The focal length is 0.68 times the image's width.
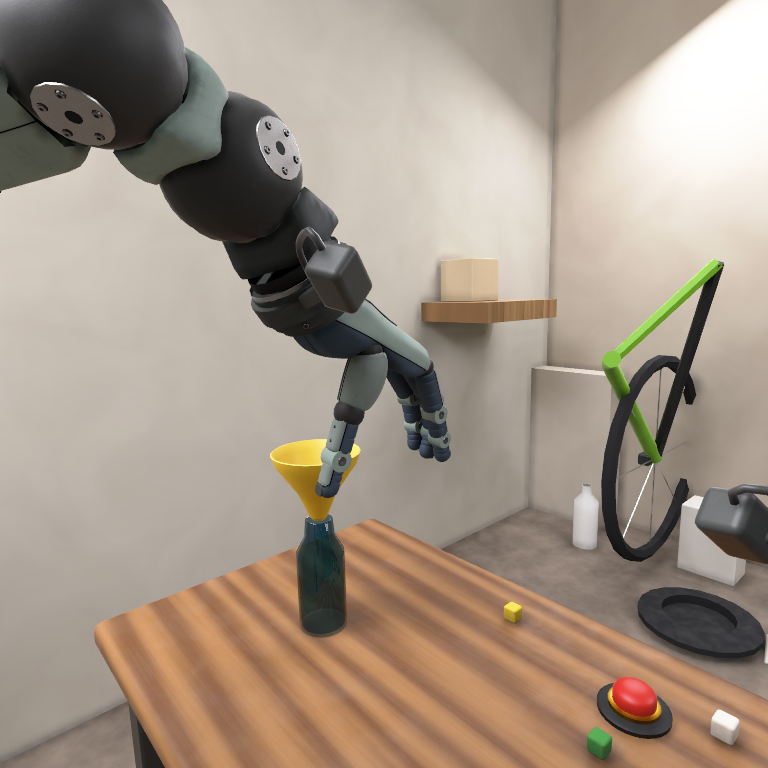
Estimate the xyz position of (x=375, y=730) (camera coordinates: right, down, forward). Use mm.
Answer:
(-8, 332, 512)

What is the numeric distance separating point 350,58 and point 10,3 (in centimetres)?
203.9

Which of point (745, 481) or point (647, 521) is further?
point (647, 521)

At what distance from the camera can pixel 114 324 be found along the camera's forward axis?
59.50 inches

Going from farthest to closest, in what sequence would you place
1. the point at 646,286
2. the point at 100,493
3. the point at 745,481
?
the point at 646,286
the point at 745,481
the point at 100,493

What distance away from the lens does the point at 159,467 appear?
64.58 inches

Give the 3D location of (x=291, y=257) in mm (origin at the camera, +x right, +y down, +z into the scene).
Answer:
(-48, -66, 280)

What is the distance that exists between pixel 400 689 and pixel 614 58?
2.919 m

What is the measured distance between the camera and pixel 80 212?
1426 mm

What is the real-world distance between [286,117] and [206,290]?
652mm

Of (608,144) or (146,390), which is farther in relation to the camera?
(608,144)

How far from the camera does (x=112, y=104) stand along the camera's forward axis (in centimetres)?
19.9

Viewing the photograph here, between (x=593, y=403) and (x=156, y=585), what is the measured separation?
209.8 centimetres

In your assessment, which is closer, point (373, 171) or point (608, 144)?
point (373, 171)

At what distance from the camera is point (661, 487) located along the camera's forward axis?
263.1 cm

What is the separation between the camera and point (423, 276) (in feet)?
7.545

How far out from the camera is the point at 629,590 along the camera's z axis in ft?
7.195

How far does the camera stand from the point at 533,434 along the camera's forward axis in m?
2.971

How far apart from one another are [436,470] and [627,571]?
3.059ft

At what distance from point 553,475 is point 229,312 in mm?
1983

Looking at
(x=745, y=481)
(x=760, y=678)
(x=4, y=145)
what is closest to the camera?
(x=4, y=145)

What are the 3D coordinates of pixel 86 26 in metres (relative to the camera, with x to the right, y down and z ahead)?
(-0.102, -0.123, 0.183)

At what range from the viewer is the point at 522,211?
2.714 m
